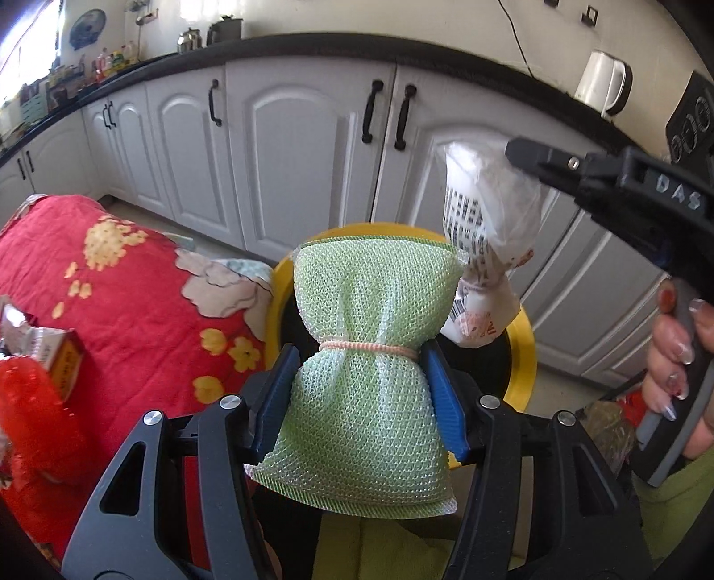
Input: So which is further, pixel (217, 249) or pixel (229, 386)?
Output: Pixel (217, 249).
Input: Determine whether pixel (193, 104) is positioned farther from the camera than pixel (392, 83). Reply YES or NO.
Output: YES.
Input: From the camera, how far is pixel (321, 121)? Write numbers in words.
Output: Eighteen inches.
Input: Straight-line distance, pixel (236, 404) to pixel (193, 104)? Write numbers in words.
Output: Thirty-one inches.
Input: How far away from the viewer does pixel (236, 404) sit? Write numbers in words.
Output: Three inches.
